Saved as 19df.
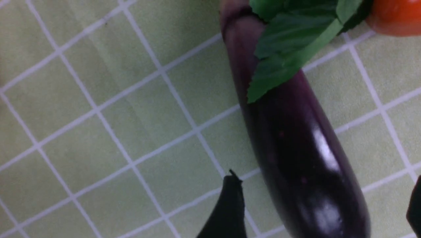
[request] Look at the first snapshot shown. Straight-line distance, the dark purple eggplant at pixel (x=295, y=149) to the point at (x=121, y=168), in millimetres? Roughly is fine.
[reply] A straight line from the dark purple eggplant at pixel (x=295, y=149) to the point at (x=121, y=168) would be 111 mm long.
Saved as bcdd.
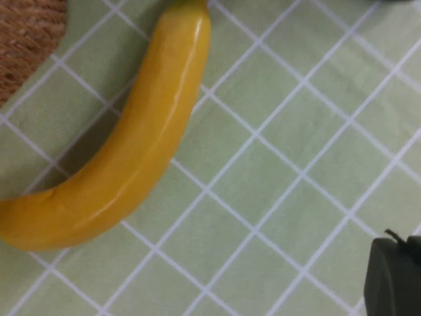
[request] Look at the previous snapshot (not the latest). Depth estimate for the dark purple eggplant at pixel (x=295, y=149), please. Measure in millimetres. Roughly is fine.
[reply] The camera is separated from the dark purple eggplant at pixel (x=295, y=149) by 128 mm.
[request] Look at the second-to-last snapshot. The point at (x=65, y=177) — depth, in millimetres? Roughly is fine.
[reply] The distance between the lens and the point at (x=65, y=177) is 190 mm.
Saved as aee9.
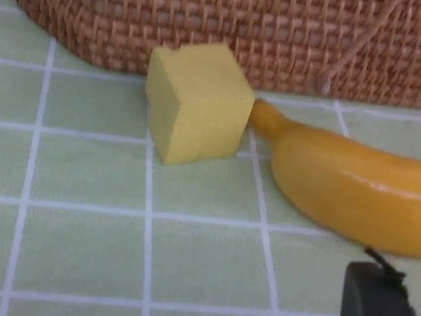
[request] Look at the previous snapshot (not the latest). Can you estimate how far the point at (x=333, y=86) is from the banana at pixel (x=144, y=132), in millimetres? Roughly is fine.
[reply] The vector from the banana at pixel (x=144, y=132) to the point at (x=333, y=86) has a length of 126 mm.
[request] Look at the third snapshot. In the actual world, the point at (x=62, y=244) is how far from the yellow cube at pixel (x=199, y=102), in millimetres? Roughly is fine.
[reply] The distance from the point at (x=62, y=244) to the yellow cube at pixel (x=199, y=102) is 74 mm.
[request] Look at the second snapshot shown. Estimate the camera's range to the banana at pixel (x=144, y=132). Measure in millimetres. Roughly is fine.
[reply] From where the picture was taken, the banana at pixel (x=144, y=132) is about 214 mm away.
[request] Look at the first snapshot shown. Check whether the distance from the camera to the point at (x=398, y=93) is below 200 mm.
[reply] yep
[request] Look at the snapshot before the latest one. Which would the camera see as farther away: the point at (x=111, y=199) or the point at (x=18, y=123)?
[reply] Between the point at (x=111, y=199) and the point at (x=18, y=123), the more distant from the lens is the point at (x=18, y=123).
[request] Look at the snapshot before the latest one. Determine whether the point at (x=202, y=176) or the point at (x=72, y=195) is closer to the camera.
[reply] Comparing the point at (x=202, y=176) and the point at (x=72, y=195), the smaller distance from the camera belongs to the point at (x=72, y=195).
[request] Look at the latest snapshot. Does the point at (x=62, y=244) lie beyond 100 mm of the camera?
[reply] yep
